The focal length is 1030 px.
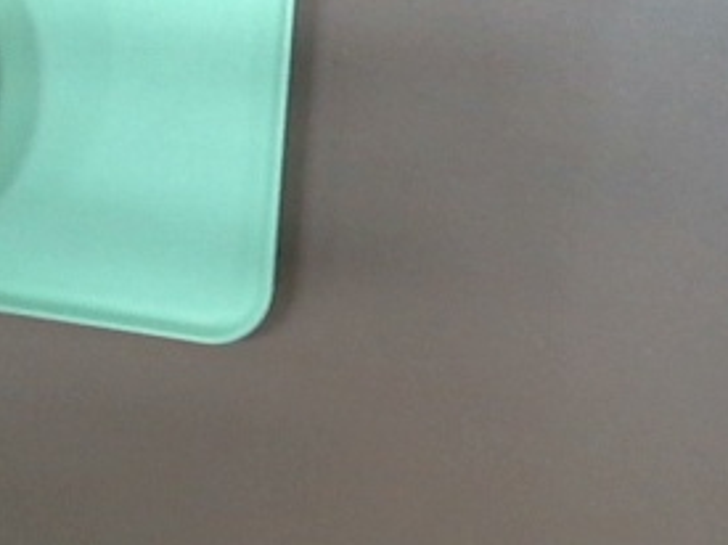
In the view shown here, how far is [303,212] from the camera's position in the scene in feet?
1.747

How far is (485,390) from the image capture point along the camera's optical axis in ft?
1.773

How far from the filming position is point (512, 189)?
509mm

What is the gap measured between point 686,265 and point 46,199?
0.337 metres

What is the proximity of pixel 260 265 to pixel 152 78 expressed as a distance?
113mm

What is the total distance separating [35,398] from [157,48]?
0.215 m

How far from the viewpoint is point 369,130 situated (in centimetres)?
51.5

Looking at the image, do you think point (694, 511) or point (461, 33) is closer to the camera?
point (461, 33)

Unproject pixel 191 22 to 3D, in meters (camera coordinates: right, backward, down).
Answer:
(-0.087, -0.514, -0.127)

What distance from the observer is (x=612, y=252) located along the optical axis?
50.8 centimetres

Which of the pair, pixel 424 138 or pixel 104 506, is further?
pixel 104 506

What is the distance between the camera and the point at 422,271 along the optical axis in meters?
0.529

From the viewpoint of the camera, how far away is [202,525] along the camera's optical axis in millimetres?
594

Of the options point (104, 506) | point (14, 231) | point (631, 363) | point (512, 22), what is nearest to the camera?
point (512, 22)

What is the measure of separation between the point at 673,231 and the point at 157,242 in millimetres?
267

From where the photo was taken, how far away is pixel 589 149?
1.629 ft

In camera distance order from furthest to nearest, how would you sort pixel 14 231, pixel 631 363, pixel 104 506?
pixel 104 506
pixel 14 231
pixel 631 363

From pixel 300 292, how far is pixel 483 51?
158 millimetres

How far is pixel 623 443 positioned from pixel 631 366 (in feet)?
0.139

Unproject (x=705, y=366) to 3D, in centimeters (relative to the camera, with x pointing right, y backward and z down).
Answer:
(17.2, -51.5, 4.7)

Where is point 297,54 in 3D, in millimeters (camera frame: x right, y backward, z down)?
(-33, -511, -110)

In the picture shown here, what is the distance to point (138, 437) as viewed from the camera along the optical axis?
23.12 inches

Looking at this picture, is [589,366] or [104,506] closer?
[589,366]
